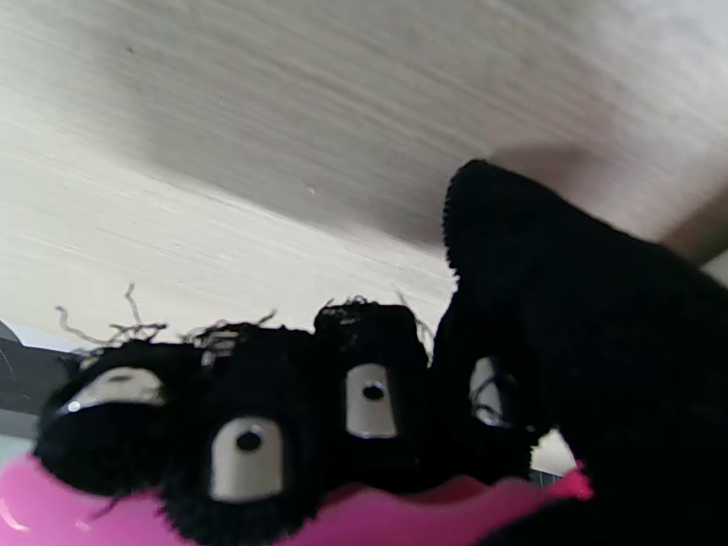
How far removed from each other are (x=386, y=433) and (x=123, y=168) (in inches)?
3.93

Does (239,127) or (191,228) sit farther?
(191,228)

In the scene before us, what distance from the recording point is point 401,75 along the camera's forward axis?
0.078m

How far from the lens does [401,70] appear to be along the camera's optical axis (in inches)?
3.02

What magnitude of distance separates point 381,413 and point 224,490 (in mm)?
29

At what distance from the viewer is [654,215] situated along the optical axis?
99 millimetres

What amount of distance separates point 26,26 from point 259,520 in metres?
0.101

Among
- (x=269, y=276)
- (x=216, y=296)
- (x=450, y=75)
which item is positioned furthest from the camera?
(x=216, y=296)

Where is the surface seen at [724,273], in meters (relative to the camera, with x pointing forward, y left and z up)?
(0.102, -0.086, 0.000)

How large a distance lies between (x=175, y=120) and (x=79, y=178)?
49 mm

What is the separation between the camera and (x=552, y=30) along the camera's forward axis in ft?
0.219

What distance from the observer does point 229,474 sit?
6.3 cm

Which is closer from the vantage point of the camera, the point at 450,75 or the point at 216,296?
the point at 450,75

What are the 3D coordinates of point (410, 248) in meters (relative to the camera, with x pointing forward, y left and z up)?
(0.127, -0.014, 0.007)

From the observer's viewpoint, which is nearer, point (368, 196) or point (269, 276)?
point (368, 196)

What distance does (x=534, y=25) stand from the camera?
0.219ft

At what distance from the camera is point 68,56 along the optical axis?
0.085 metres

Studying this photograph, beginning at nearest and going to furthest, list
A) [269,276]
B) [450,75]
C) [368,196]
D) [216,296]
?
[450,75] → [368,196] → [269,276] → [216,296]

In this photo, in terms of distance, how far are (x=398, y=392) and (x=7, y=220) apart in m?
0.165

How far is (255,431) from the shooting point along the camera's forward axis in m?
0.067

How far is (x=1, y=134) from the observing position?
0.110m

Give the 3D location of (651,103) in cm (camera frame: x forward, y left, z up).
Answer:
(7.5, -5.0, 3.0)

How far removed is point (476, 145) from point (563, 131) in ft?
0.053
